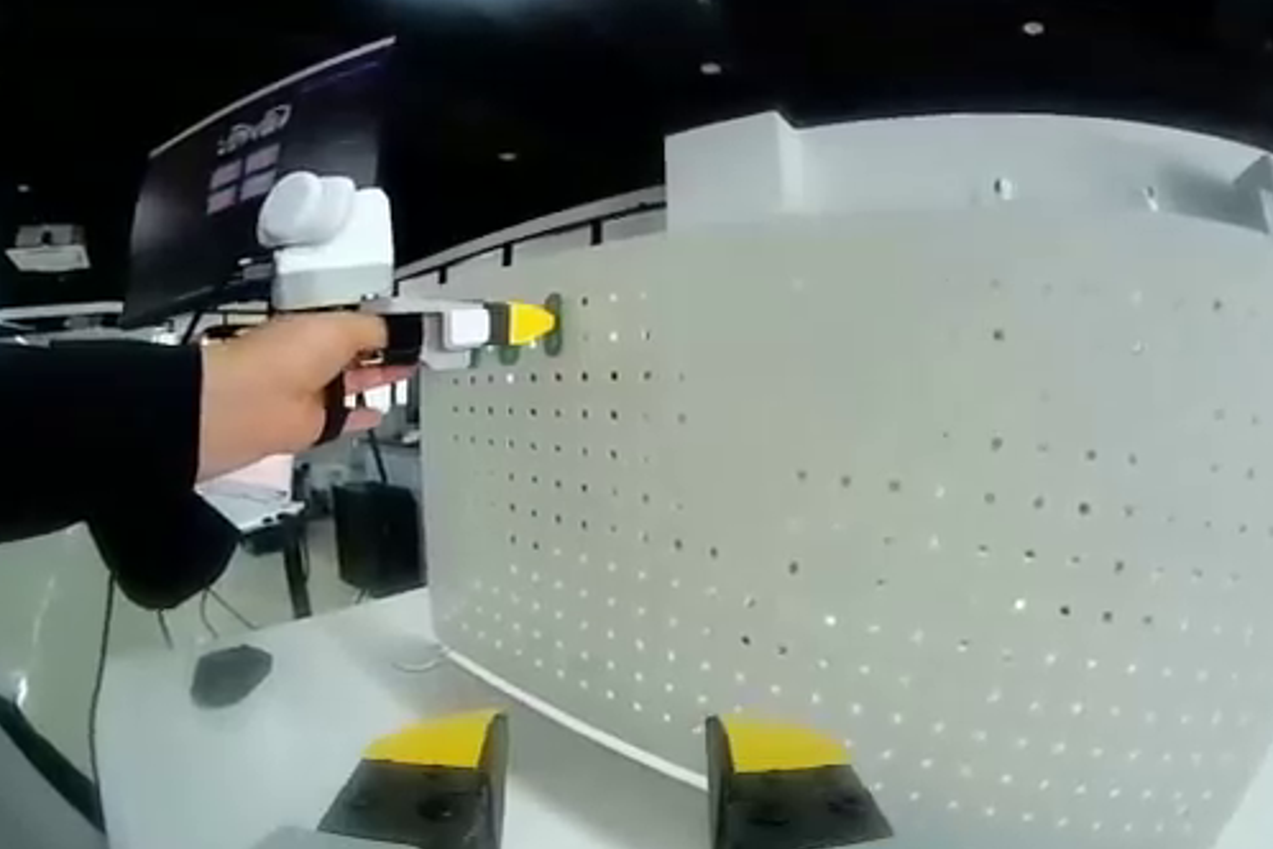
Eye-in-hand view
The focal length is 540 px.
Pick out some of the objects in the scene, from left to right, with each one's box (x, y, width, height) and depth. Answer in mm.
1. large black display screen: [123, 38, 271, 289]; 608 mm
2. black computer mouse: [192, 644, 82, 64]; 384 mm

